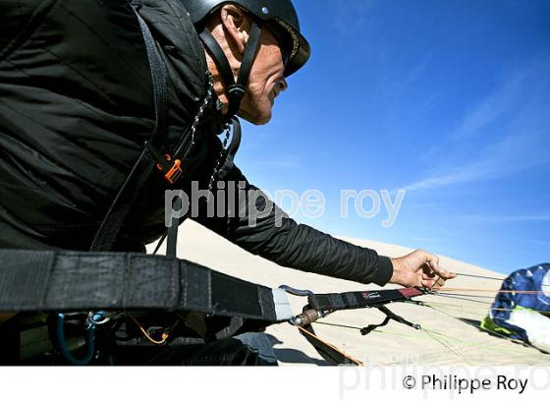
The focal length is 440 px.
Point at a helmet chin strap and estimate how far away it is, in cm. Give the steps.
Pixel: (226, 67)
Edge pixels: (235, 114), (252, 23)
Span in the image = √((252 - 235)² + (114 - 23)²) = 93 px
Physical span ≈ 15.0 cm
Distance from the camera = focal length × physical span / span in the image = 440 × 15.0 / 93 = 71.0 cm
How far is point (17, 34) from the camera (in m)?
0.44
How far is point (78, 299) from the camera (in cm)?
41.1
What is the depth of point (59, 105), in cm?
47.5
